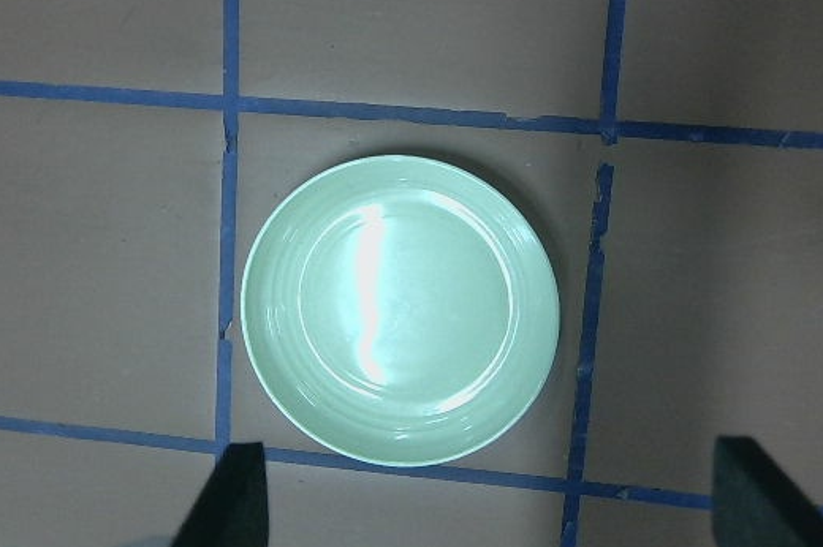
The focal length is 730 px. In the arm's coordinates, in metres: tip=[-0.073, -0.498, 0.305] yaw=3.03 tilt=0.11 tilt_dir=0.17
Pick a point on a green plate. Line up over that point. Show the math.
Green plate: pixel (399, 309)
Where the gripper would land: (496, 218)
Offset right in the image ≈ -0.064 m
Offset up in the image ≈ -0.061 m
Image right, in the arm's axes = (cos(yaw), sin(yaw)) = (cos(3.03), sin(3.03)) = (-0.994, 0.111)
Image up, in the arm's axes = (-sin(yaw), cos(yaw)) = (-0.111, -0.994)
Move = offset right × image right + offset up × image up = -0.064 × (-0.994, 0.111) + (-0.061) × (-0.111, -0.994) = (0.070, 0.054) m
Target = tip + move = (-0.073, -0.498) + (0.070, 0.054) = (-0.003, -0.444) m
Length of the move = √(0.070² + 0.054²) = 0.088 m
Lined up to begin with (within 0.02 m)? 0.088 ≥ 0.02, so no
